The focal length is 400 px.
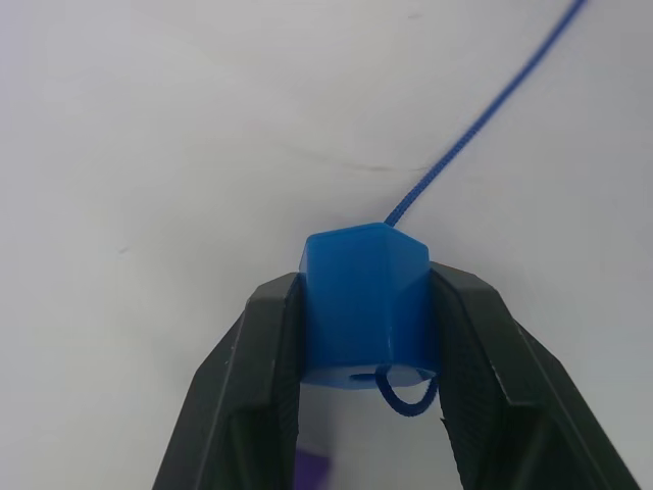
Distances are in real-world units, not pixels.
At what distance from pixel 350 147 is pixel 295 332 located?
0.071 metres

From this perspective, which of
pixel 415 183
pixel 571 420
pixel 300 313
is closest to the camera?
pixel 571 420

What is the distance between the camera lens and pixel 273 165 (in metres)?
0.135

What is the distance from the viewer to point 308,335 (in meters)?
0.082

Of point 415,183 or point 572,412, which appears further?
point 415,183

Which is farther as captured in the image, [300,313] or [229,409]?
[300,313]

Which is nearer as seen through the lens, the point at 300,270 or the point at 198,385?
the point at 198,385

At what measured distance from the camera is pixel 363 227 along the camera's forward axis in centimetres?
8.7

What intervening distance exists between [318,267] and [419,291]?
0.072 ft

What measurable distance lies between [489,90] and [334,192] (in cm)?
5.5

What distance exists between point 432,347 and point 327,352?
0.070ft

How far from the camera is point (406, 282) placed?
0.270ft

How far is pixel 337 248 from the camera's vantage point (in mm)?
87

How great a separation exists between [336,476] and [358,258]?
5.0 cm

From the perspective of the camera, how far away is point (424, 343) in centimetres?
8.0

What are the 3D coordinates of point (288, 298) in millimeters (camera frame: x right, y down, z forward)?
(-7, 10, 75)

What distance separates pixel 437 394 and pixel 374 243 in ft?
0.124

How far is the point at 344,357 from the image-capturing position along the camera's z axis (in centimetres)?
7.7

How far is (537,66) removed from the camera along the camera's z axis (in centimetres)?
11.7

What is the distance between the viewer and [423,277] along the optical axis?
0.283 feet

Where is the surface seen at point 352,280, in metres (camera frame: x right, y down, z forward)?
(0.005, 0.008, 0.082)

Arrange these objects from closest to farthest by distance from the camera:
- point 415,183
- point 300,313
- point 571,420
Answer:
point 571,420
point 300,313
point 415,183

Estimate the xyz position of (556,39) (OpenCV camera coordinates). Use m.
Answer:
(0.068, -0.060, 0.117)
